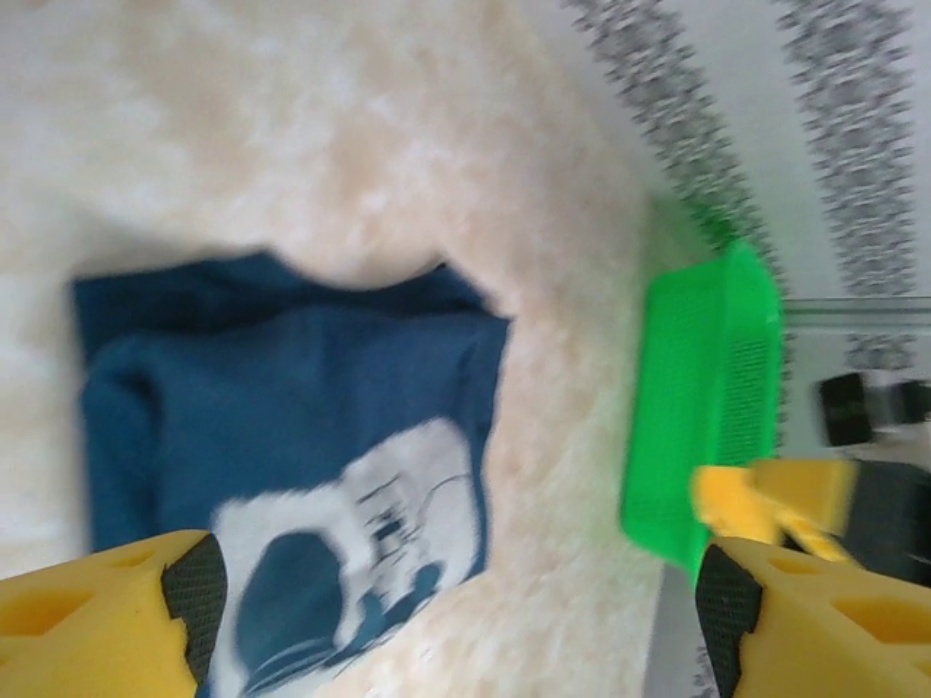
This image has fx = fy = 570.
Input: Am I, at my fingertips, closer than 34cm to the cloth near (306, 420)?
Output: Yes
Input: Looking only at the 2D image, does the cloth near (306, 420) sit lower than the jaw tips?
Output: No
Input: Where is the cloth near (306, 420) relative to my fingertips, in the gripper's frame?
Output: 7.0cm to the left, 7.0cm down, 15.2cm forward
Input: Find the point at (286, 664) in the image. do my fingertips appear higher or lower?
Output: Higher
